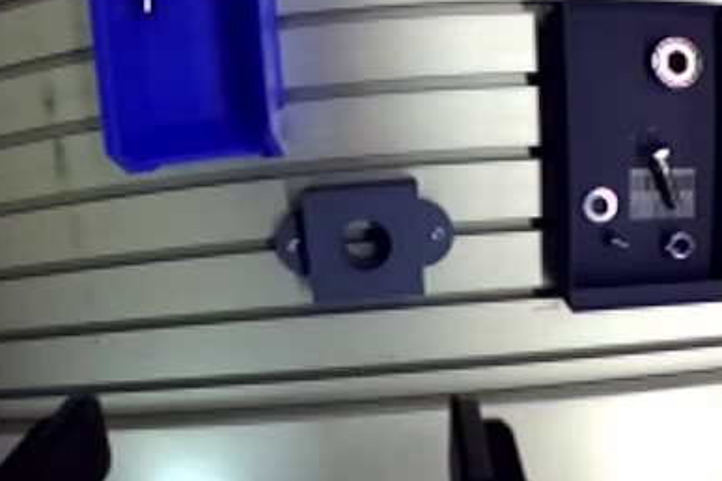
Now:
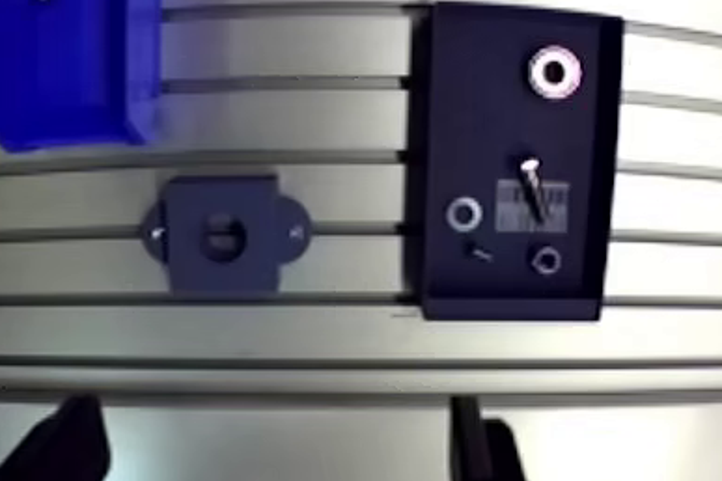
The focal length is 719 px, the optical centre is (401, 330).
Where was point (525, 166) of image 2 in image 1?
[657, 155]
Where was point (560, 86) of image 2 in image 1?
[683, 75]
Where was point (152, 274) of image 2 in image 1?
[287, 287]
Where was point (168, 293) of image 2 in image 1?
[309, 304]
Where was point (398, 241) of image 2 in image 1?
[536, 235]
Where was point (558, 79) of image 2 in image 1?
[681, 68]
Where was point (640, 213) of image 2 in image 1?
out of view
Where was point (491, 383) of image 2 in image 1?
[632, 367]
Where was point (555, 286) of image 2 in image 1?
[690, 269]
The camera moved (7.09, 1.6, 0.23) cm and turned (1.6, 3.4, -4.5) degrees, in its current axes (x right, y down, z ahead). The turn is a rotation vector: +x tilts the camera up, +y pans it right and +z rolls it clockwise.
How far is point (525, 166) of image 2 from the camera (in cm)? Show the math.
In image 1: (657, 155)
Lens distortion: too large to triangulate
Depth ≈ 45.5 cm
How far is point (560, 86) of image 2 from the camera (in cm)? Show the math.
In image 1: (683, 75)
Lens distortion: too large to triangulate
Depth ≈ 44.3 cm
